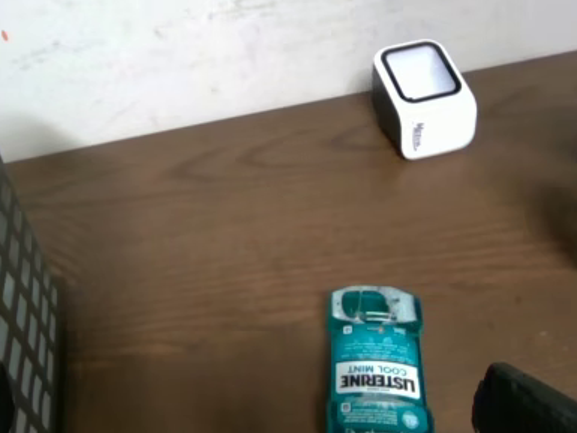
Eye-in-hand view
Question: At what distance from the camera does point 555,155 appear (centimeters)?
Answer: 56.4 cm

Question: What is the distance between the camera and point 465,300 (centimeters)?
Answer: 43.6 cm

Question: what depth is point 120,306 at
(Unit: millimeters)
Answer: 454 mm

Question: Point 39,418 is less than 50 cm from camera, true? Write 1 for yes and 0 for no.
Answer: 1

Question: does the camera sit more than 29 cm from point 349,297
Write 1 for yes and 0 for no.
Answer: 1

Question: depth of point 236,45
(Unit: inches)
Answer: 23.9 in

